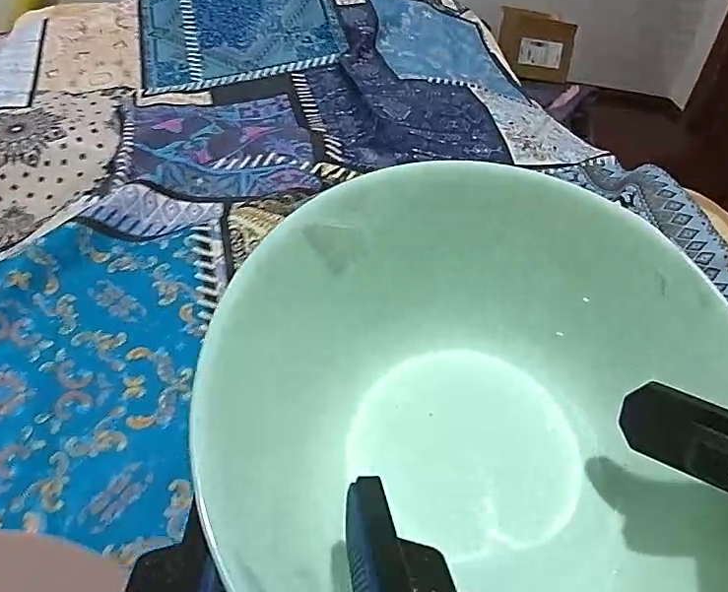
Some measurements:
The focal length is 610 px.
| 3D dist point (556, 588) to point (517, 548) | 0.6 inches |
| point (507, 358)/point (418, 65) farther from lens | Point (418, 65) |
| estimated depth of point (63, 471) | 10.5 inches |
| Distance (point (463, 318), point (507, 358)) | 0.7 inches |
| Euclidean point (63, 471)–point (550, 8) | 78.0 inches |
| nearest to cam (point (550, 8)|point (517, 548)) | Point (517, 548) |
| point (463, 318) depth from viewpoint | 6.7 inches |
